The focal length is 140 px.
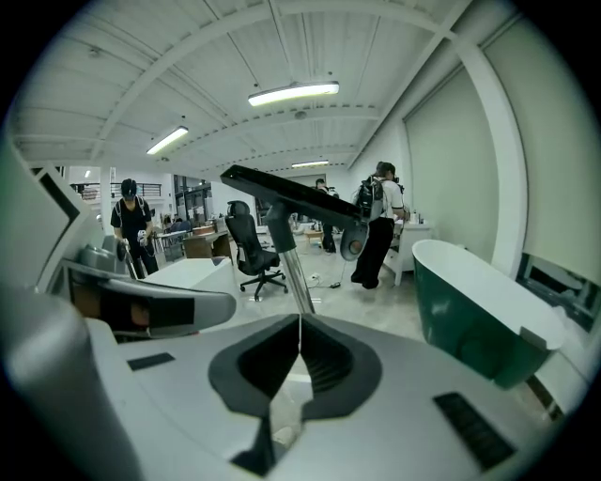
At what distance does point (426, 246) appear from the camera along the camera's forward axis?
101.1 centimetres

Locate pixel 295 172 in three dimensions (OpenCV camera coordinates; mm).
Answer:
(-209, -2328, 4452)

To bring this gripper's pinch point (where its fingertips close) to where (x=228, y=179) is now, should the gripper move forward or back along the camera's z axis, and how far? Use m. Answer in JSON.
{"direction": "forward", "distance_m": 0.130}

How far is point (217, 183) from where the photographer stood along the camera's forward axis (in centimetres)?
433.7

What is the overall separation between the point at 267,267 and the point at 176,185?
19.658 ft

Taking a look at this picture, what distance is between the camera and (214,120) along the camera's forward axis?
192.8 centimetres

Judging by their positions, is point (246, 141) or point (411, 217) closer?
point (411, 217)

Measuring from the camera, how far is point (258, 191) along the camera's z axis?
23.8 cm

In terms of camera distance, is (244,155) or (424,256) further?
(244,155)

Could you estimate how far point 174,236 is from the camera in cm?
319.9

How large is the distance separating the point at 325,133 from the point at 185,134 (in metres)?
3.200

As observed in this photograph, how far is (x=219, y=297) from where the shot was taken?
0.111 meters

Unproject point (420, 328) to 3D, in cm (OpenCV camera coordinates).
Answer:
(100.5, 73.0, 88.4)

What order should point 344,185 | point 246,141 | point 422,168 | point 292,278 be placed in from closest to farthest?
point 292,278, point 422,168, point 246,141, point 344,185

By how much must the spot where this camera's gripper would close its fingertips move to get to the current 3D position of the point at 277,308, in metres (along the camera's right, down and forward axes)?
(-0.248, 0.650, 1.307)

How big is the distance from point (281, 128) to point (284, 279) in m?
3.144

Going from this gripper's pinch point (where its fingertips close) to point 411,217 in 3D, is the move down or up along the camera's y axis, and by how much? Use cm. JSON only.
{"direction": "up", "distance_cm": 40.1}

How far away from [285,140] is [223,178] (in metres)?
3.953

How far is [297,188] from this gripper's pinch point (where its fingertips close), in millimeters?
198

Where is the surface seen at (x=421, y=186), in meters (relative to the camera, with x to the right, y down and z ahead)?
(1.814, -0.847, 1.701)

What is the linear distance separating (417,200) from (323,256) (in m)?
1.980

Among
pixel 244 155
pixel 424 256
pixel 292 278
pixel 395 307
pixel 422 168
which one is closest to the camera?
pixel 292 278

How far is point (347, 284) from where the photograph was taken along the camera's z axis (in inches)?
69.87

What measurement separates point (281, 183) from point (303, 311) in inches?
9.68

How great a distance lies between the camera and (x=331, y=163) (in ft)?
14.156

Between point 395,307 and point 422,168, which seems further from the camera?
point 422,168

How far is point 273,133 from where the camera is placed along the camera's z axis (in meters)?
2.850
